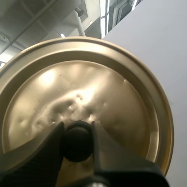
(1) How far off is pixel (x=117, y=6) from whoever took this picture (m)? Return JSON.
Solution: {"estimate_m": 2.704}
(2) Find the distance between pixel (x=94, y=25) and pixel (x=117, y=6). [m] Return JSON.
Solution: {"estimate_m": 0.521}
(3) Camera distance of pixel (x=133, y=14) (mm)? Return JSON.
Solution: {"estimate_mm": 429}
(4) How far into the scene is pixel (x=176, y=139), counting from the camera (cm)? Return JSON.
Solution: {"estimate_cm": 41.9}
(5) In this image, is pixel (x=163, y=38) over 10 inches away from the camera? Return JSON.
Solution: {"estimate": true}
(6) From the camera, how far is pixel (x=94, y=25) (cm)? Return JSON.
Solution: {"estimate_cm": 280.0}
